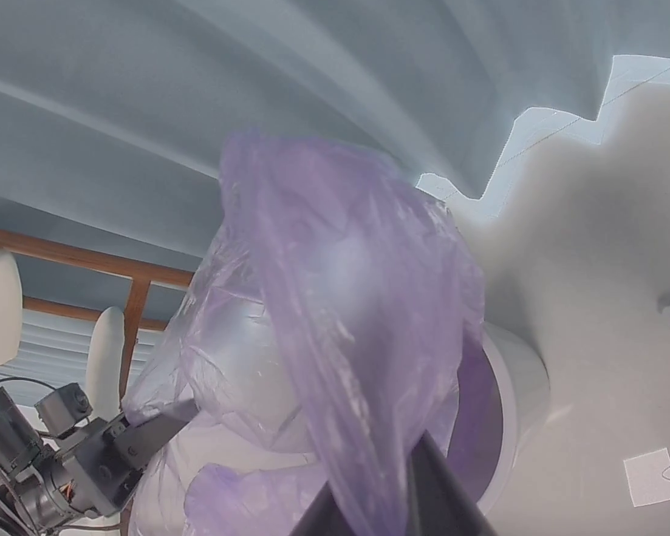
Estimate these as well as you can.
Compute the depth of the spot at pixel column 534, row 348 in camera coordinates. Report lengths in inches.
It's about 14.7 in away.
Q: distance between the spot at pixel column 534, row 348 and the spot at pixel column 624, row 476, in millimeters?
It's about 211 mm.
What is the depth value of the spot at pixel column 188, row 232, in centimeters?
Its depth is about 50.5 cm.
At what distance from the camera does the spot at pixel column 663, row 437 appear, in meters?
Roughly 0.208 m from the viewpoint.
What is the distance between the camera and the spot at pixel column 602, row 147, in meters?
The camera is 0.347 m from the spot at pixel column 602, row 147.
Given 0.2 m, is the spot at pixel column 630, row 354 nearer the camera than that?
Nope.
